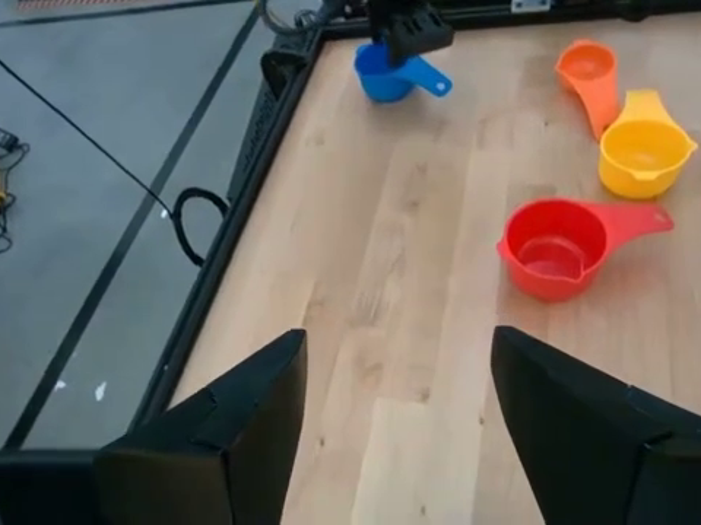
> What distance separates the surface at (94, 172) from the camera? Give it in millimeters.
2326 mm.
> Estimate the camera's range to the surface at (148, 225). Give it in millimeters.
2014 mm.
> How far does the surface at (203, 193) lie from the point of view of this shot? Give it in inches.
65.9 in.
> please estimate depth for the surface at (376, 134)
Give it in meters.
0.609 m.
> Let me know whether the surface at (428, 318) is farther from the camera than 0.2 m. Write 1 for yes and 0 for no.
1
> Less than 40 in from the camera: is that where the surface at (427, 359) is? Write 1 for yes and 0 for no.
1
